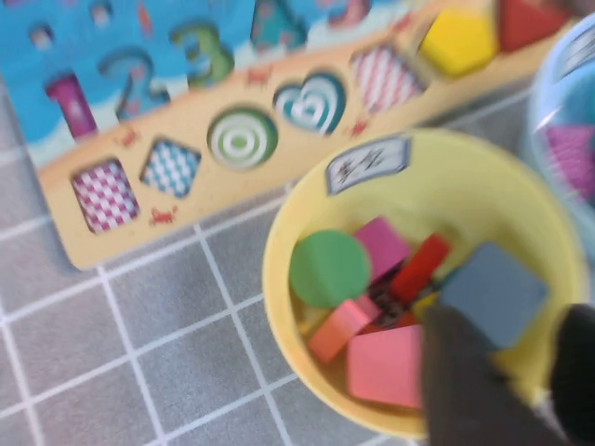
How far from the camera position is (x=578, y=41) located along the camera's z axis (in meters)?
0.247

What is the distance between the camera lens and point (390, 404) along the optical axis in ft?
0.711

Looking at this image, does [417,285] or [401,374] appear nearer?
[401,374]

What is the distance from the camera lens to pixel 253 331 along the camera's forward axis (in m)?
0.248

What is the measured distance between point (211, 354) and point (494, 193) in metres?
0.136

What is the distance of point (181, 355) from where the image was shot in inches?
9.63

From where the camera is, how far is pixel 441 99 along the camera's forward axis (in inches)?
10.99

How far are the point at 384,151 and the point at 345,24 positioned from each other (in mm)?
96

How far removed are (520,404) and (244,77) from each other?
0.235 meters

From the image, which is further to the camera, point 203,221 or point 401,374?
point 203,221

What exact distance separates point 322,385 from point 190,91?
0.516 feet

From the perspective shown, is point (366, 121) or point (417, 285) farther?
point (366, 121)

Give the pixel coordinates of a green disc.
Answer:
(329, 268)

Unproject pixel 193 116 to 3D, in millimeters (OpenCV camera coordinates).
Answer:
(-51, -55, 275)

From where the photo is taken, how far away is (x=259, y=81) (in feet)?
0.920

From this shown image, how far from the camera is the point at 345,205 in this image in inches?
9.85

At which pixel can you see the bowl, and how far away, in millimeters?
[280,279], 223 millimeters

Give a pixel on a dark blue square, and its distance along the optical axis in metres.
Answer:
(494, 290), 0.216 metres

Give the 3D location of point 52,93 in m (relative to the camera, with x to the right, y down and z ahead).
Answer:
(-0.120, -0.067, 0.279)

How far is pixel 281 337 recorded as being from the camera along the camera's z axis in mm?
204
